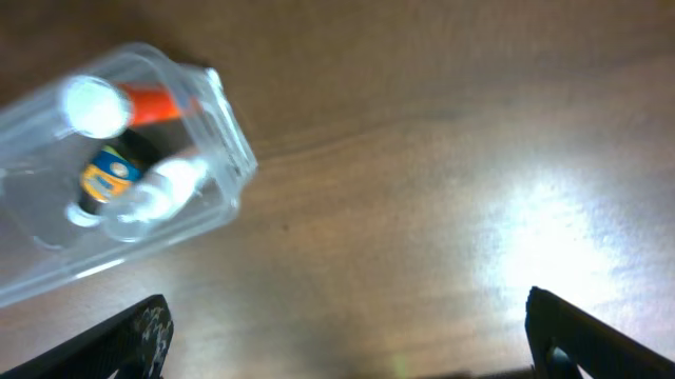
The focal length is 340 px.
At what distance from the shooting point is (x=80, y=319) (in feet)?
1.411

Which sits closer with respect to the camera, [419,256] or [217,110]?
[217,110]

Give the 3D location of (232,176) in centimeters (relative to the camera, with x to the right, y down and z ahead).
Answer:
(-7.9, -0.9, 26.4)

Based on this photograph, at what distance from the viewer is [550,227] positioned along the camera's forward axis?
0.339 m

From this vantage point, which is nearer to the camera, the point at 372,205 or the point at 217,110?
the point at 217,110

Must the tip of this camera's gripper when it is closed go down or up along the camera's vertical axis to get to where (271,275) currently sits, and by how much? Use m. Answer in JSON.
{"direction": "down", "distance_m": 0.063}

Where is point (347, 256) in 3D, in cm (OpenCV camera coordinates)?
(1.4, 7.3, 36.8)

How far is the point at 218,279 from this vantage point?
392mm

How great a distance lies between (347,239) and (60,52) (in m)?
0.331

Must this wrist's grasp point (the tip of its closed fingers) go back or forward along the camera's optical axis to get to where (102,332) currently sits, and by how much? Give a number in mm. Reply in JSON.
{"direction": "back", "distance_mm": 24}

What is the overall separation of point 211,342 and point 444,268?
0.297 metres

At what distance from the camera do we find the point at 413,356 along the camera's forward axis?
406 mm

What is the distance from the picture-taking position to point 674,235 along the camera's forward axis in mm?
331

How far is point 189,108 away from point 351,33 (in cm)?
15.2

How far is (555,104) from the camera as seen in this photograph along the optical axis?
300 mm

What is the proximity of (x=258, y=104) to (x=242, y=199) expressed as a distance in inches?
3.92

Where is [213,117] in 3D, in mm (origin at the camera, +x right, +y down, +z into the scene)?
(-97, -57, 274)

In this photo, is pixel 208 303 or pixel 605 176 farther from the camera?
pixel 208 303

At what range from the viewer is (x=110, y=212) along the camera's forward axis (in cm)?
21.2

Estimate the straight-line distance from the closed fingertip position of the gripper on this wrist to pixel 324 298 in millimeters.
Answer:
307

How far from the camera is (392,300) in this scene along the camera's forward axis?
382mm

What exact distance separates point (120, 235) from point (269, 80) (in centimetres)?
17.9

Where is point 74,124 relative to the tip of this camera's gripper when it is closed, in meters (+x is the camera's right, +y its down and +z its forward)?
(-0.148, -0.071, 0.098)

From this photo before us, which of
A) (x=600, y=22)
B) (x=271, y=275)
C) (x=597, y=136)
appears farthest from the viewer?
(x=271, y=275)

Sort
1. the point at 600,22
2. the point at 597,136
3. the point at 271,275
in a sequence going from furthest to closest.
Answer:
1. the point at 271,275
2. the point at 597,136
3. the point at 600,22

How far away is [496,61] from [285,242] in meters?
0.266

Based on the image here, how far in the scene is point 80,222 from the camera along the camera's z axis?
34.3 centimetres
